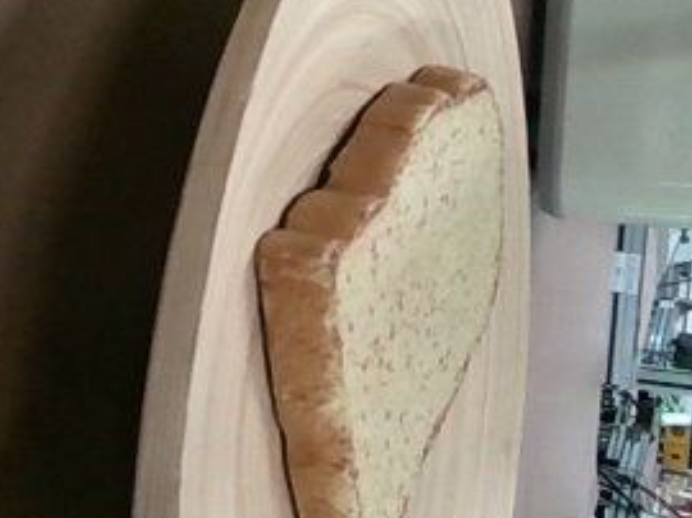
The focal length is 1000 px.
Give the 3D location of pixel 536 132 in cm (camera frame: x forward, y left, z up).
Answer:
(68.2, -12.4, 8.4)

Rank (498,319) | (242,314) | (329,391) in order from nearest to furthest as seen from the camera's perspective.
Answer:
(242,314)
(329,391)
(498,319)

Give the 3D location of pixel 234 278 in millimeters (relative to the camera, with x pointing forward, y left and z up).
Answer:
(207, 24, -4)

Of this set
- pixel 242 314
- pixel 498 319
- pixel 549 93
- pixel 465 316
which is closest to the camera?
pixel 242 314

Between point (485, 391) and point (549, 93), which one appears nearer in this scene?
point (485, 391)

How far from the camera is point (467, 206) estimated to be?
30.7 centimetres

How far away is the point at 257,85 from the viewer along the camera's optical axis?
16.6 cm

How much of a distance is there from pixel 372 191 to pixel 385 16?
1.99 inches

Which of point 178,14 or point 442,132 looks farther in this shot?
point 442,132

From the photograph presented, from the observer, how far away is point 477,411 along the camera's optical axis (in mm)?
380

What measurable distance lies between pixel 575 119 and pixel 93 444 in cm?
50.4

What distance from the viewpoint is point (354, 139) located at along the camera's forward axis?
0.849ft

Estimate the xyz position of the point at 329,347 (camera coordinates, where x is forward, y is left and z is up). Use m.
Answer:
(0.229, 0.004, -0.020)

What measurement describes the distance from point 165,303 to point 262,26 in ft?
0.17

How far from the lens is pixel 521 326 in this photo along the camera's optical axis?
412 millimetres

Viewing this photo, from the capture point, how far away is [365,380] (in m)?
0.25

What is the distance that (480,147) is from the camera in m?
0.31

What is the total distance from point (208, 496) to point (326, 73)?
10.5 centimetres

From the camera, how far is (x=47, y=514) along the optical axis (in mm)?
190

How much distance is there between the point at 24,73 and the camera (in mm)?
172

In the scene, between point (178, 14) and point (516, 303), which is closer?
point (178, 14)

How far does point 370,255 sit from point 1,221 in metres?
0.10

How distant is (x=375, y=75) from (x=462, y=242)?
6.3 cm
